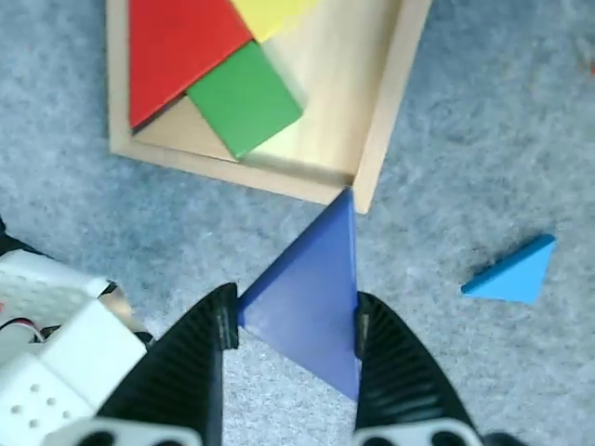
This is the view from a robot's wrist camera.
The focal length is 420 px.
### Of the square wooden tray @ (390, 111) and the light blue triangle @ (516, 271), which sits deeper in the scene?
The light blue triangle, by depth.

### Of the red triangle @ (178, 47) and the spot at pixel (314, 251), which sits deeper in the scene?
The red triangle @ (178, 47), by depth.

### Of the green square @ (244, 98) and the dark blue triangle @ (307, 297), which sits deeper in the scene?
The green square, by depth.

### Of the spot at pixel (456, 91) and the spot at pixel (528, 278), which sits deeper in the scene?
The spot at pixel (528, 278), by depth.

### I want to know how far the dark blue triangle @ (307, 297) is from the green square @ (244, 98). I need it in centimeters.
About 9.7 centimeters, straight-line.

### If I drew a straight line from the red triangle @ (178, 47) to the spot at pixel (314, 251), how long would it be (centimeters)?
Looks like 11.0 centimeters.

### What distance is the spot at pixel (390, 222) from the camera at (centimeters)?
About 20.2 centimeters.

